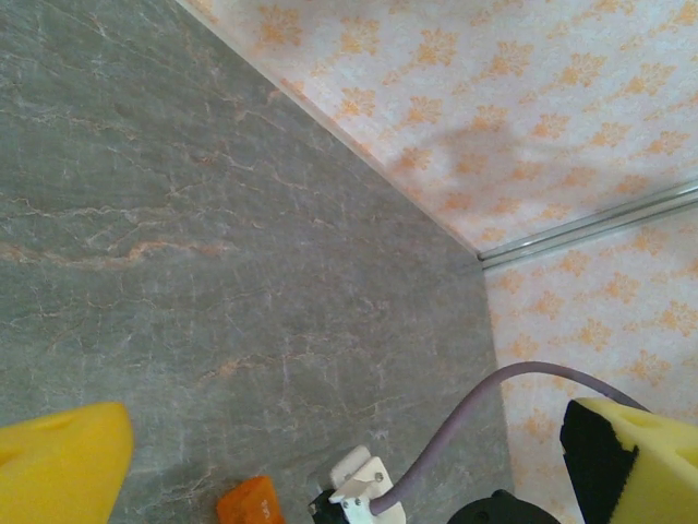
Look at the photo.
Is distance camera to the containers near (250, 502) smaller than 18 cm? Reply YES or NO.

NO

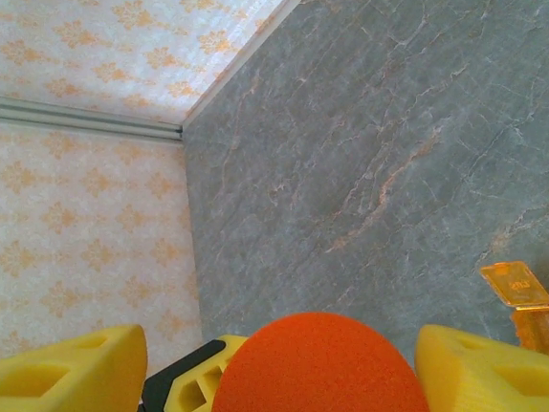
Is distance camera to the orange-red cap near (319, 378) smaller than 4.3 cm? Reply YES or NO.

NO

